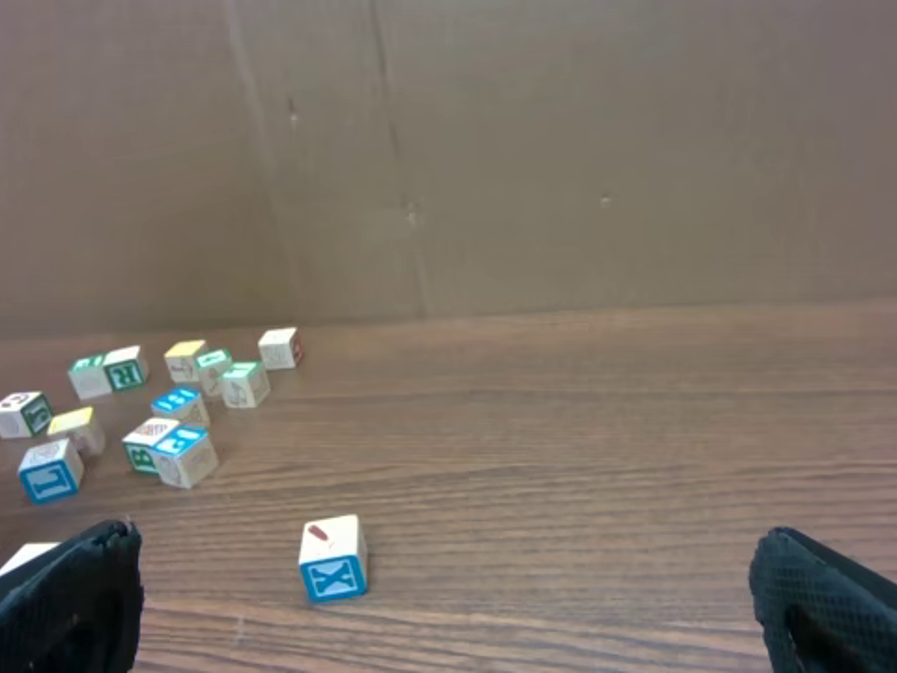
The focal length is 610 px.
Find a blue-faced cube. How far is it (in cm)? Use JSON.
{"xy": [51, 466], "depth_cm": 43.1}
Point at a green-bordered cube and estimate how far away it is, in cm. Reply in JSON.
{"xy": [152, 430], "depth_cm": 45.2}
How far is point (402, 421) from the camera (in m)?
0.476
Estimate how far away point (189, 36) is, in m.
0.571
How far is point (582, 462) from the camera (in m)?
0.402
